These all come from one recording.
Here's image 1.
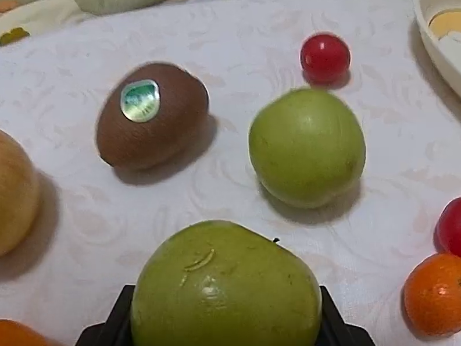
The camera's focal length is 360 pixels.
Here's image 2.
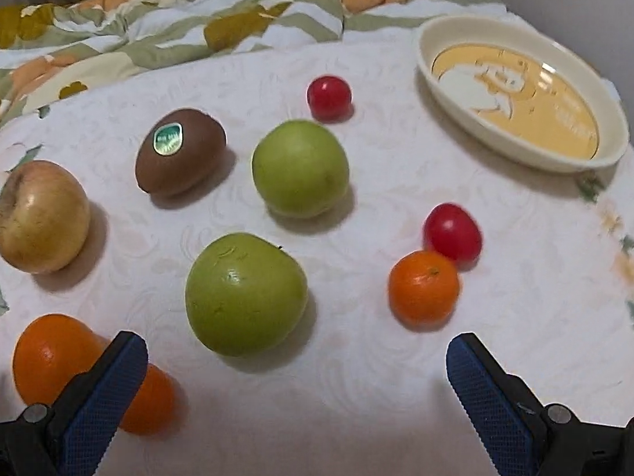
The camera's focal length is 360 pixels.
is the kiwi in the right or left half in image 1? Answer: Left
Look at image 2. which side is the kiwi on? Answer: Left
